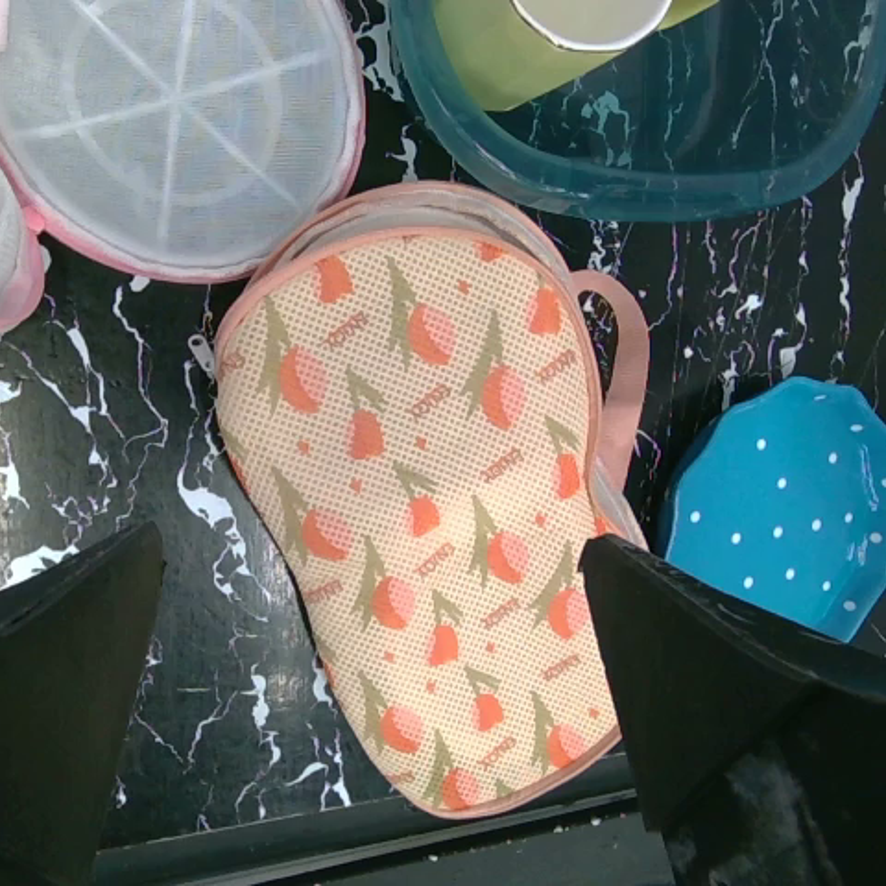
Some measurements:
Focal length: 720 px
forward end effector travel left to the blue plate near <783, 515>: 186 mm
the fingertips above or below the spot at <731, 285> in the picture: Below
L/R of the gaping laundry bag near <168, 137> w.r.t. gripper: Left
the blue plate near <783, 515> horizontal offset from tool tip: 257 mm to the right
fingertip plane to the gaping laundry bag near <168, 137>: 223 mm
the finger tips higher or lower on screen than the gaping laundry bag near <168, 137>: Lower
